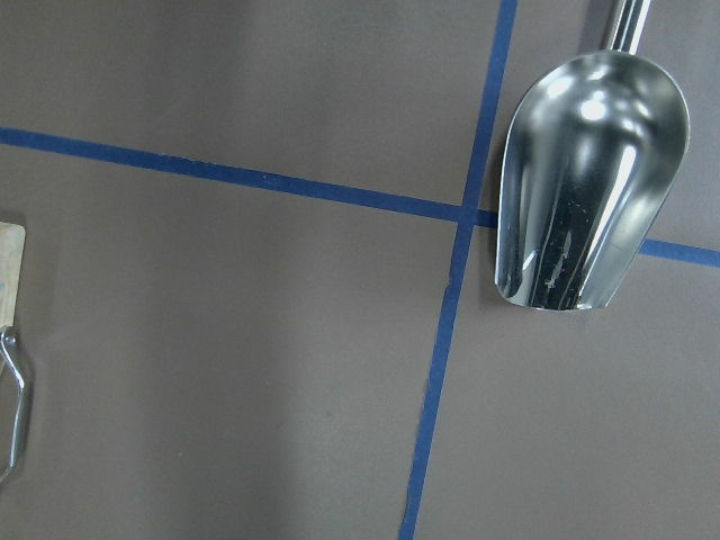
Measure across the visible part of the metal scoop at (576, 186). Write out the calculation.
Real size: about 14.5 cm
Endpoints: (521, 305), (636, 57)
Size in the image = sqrt((636 - 521)^2 + (305 - 57)^2) = 273 px
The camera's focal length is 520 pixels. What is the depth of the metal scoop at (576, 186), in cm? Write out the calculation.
Distance = focal length * real size / size in the image = 520 * 14.5 / 273 = 27.6 cm
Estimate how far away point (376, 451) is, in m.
0.330
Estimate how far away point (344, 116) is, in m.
0.310
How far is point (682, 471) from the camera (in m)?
0.336
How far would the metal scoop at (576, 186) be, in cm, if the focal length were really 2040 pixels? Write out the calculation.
Distance = focal length * real size / size in the image = 2040 * 14.5 / 273 = 108.4 cm
